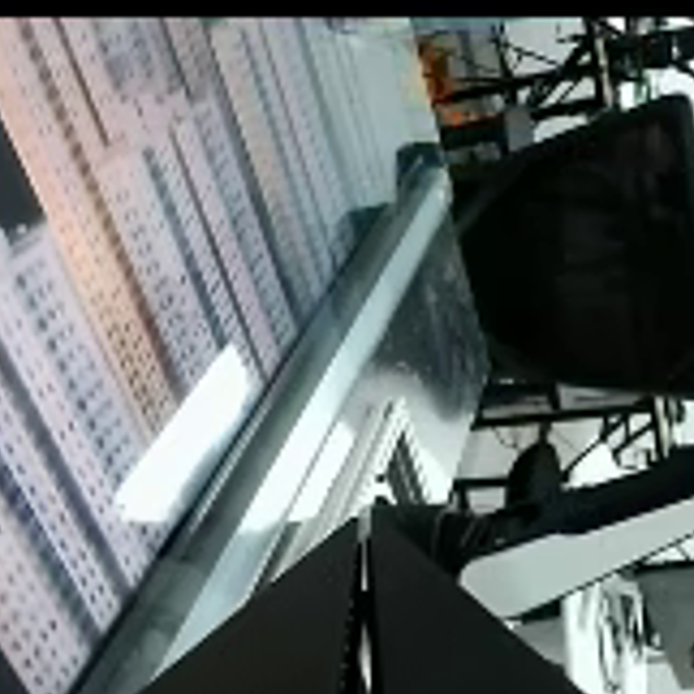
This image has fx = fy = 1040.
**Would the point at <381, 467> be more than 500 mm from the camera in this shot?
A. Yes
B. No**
A

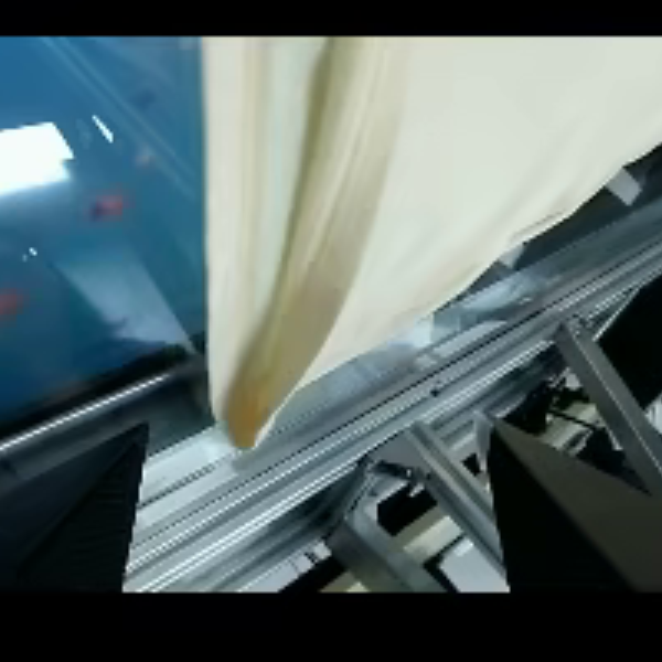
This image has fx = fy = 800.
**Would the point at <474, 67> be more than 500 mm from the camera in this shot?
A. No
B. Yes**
A

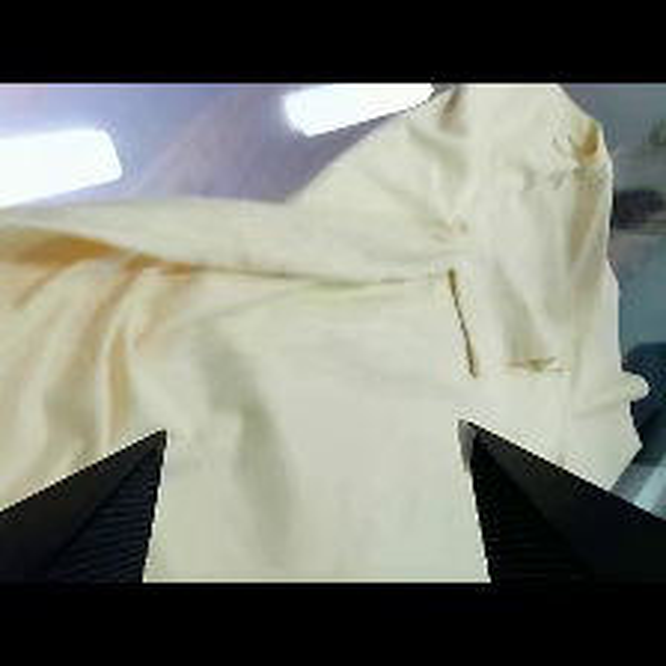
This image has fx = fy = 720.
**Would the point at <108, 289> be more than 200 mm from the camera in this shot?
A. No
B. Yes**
B

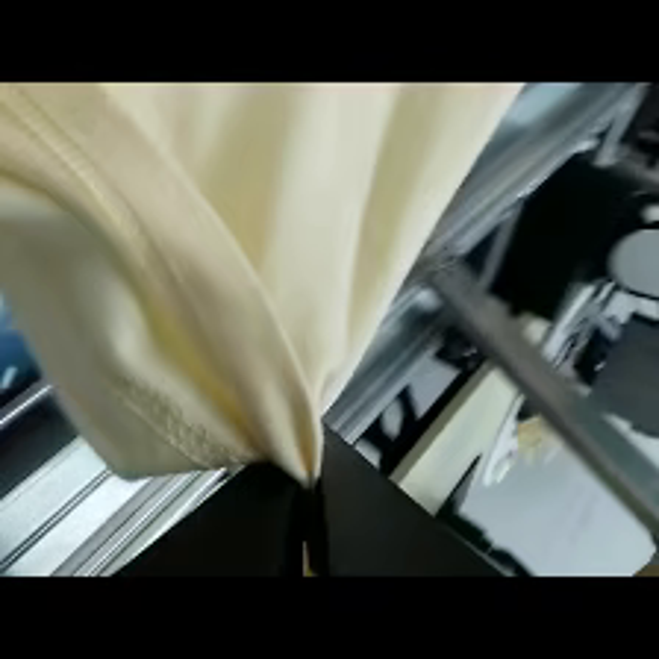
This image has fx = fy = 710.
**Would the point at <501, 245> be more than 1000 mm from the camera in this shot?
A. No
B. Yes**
A

